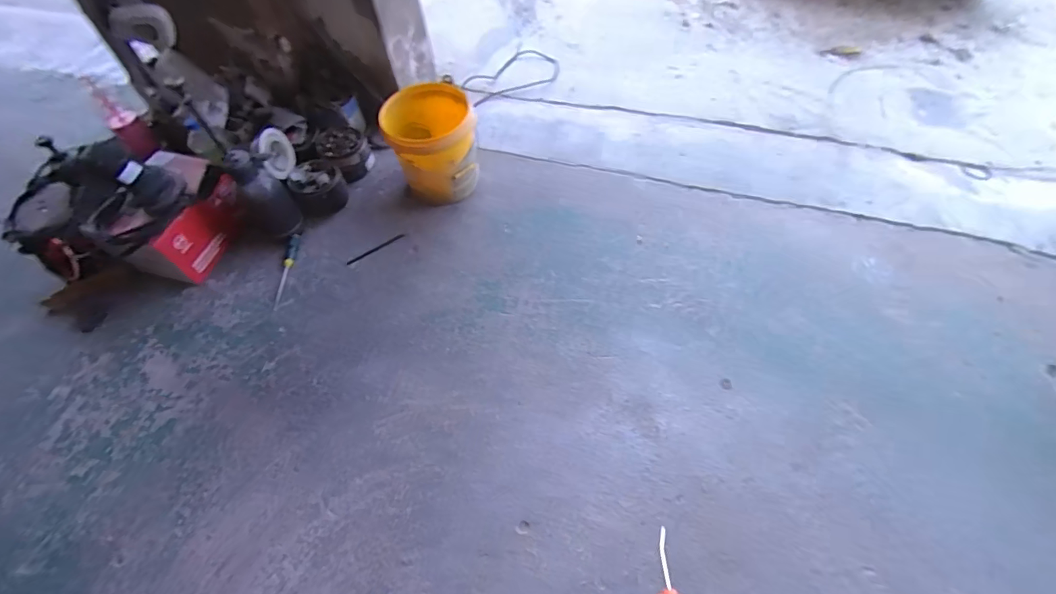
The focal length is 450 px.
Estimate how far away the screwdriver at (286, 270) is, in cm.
130.4
